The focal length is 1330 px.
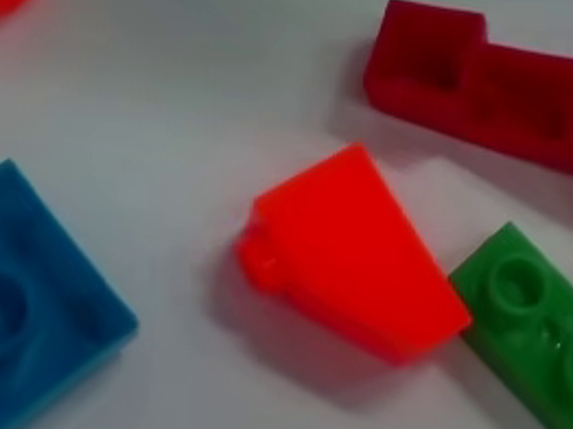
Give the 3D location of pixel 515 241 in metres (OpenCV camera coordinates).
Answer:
(0.035, 0.004, 0.205)

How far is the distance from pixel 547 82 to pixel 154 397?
79 millimetres

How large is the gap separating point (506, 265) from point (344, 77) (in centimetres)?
4.2

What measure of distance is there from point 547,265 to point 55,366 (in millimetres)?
75

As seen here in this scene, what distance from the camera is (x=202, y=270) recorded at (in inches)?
8.21

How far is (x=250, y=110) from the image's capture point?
0.710ft

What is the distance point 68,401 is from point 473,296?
0.06 m

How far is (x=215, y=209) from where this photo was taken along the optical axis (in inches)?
8.32

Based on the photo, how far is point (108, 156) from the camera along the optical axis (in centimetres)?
21.1

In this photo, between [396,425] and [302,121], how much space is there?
0.166 ft

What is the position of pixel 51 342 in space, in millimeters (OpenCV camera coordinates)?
(-34, 19, 192)

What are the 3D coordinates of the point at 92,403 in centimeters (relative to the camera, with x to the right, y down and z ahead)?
(-2.9, 2.8, 20.1)

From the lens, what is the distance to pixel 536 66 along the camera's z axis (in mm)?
214

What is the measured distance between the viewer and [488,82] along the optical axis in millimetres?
213

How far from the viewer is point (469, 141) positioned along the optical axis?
21.9 centimetres

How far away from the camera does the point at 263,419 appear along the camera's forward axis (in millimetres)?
204

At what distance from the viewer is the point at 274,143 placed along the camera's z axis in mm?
215
